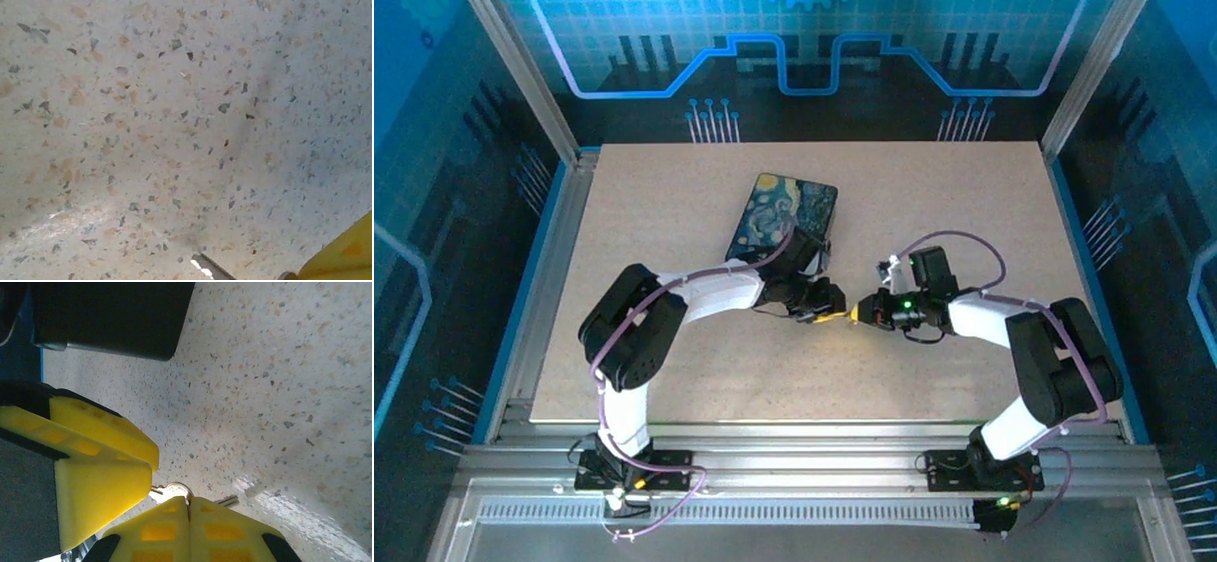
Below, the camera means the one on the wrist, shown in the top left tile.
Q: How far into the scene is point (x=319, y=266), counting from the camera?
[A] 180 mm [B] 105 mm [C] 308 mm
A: [B] 105 mm
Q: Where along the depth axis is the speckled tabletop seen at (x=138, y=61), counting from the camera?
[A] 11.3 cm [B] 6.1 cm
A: [A] 11.3 cm
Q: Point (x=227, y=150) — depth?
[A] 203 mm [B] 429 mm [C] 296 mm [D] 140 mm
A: [D] 140 mm
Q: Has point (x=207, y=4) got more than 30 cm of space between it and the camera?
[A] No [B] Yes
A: [A] No
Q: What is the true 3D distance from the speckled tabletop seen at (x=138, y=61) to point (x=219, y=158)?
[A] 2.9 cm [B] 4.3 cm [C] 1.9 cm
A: [B] 4.3 cm
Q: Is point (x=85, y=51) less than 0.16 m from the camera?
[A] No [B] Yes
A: [B] Yes
